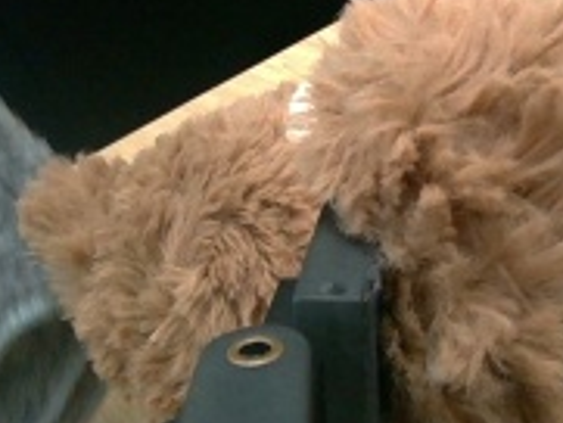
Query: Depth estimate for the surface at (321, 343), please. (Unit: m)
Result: 0.078 meters.
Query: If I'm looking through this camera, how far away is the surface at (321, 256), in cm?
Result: 8.6 centimeters.
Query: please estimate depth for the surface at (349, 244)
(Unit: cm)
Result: 8.9 centimeters.
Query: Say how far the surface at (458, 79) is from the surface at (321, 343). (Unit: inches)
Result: 1.6 inches.
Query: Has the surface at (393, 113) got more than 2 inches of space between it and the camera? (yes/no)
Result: Yes.
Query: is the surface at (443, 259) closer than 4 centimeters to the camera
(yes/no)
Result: No.
